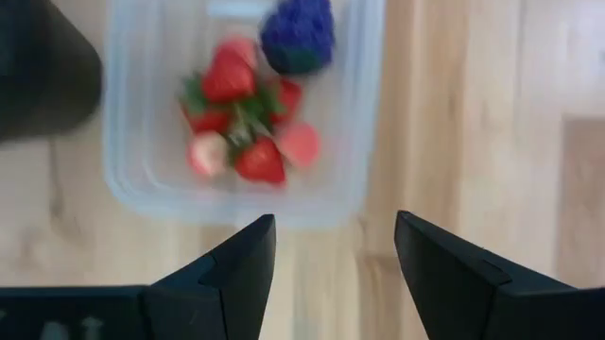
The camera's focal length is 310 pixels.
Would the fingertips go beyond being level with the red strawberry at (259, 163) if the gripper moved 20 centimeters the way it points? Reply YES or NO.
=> YES
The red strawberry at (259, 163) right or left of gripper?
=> left
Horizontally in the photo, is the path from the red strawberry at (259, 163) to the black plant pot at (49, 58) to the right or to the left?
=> left
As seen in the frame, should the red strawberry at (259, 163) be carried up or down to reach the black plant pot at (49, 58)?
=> up
